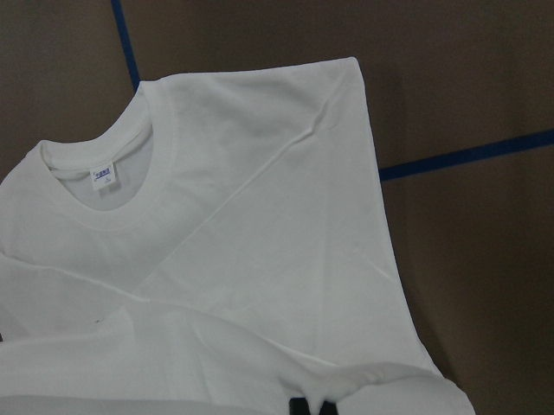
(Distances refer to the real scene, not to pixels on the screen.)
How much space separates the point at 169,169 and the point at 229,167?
0.06 meters

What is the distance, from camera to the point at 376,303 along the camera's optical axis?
0.32 metres

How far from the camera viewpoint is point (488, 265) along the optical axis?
0.967 ft

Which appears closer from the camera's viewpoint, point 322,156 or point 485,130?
point 485,130

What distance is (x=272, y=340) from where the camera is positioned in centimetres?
36.3

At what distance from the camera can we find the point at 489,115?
0.28m

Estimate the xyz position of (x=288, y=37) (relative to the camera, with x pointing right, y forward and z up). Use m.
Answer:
(0.009, 0.323, 0.136)

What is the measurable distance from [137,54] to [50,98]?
0.388ft

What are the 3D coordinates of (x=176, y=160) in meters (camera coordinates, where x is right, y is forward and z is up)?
(-0.095, 0.374, 0.043)

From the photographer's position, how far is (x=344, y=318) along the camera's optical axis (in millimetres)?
335

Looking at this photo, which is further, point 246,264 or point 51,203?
point 51,203

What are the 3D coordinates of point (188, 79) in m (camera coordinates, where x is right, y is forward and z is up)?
(-0.080, 0.358, 0.113)

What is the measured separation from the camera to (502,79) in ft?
0.90

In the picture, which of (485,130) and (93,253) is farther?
(93,253)

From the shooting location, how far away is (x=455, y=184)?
11.61 inches

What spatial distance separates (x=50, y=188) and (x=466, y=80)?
1.358 feet

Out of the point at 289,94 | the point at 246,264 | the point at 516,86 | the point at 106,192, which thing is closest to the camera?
the point at 516,86

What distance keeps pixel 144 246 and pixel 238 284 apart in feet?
0.35

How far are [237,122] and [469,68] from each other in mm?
184

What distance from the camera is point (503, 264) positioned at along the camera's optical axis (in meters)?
0.29

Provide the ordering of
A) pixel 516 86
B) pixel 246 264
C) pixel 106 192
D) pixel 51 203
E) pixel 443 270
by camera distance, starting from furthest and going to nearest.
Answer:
pixel 51 203 → pixel 106 192 → pixel 246 264 → pixel 443 270 → pixel 516 86

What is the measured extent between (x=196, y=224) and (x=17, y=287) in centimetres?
26.2

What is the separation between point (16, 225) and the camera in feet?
1.51
